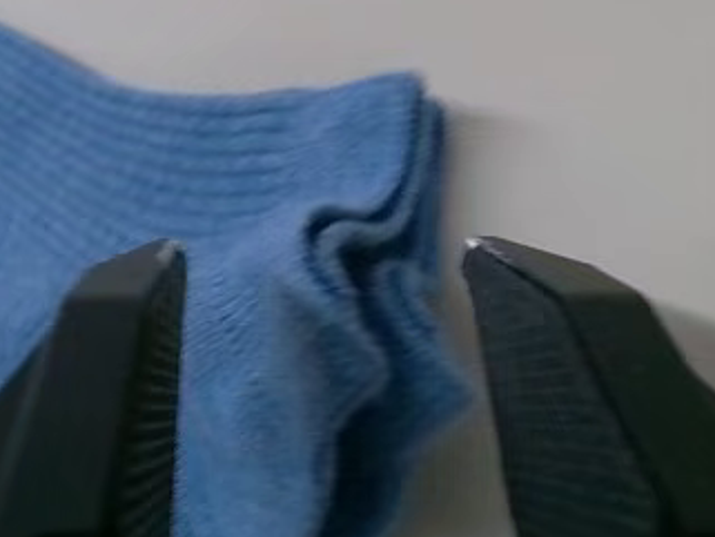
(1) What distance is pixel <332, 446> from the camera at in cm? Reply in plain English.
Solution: Around 11.2 cm.
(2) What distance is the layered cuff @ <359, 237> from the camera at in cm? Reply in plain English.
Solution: Around 11.9 cm.
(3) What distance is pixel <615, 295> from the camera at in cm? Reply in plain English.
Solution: Around 7.9 cm.
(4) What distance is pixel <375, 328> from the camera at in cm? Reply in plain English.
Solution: Around 11.2 cm.
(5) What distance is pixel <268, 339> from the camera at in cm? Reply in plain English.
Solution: Around 11.7 cm.
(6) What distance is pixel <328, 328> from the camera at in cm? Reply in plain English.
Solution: Around 11.2 cm.
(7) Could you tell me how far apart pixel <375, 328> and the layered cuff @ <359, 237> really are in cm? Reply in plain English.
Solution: Around 1.4 cm.
